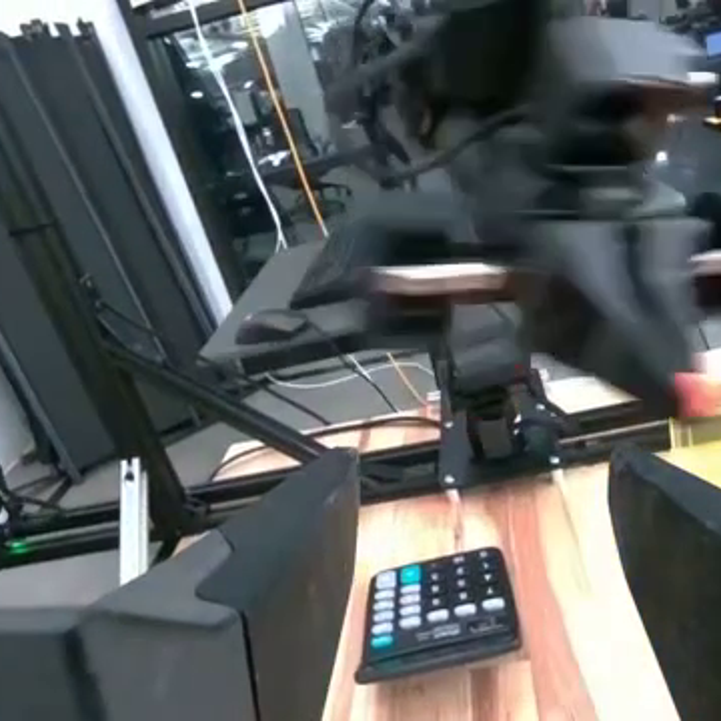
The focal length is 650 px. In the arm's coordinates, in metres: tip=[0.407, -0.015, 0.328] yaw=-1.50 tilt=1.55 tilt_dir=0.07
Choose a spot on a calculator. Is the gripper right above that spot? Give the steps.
Calculator: at (437, 603)
Going straight down, the gripper lands: below the image
Offset right in the image ≈ -0.070 m
Offset up in the image ≈ 0.301 m
Image right, in the arm's axes = (cos(yaw), sin(yaw)) = (cos(-1.50), sin(-1.50)) = (0.071, -0.997)
Image up, in the arm's axes = (-sin(yaw), cos(yaw)) = (0.997, 0.071)
Move = offset right · image right + offset up · image up = -0.070 · (0.071, -0.997) + 0.301 · (0.997, 0.071) = (0.295, 0.091) m
Target = tip + move = (0.407, -0.015) + (0.295, 0.091) = (0.702, 0.076) m
Length of the move = √(0.295² + 0.091²) = 0.309 m
Lined up (within 0.02 m)? 0.309 ≥ 0.02, so no
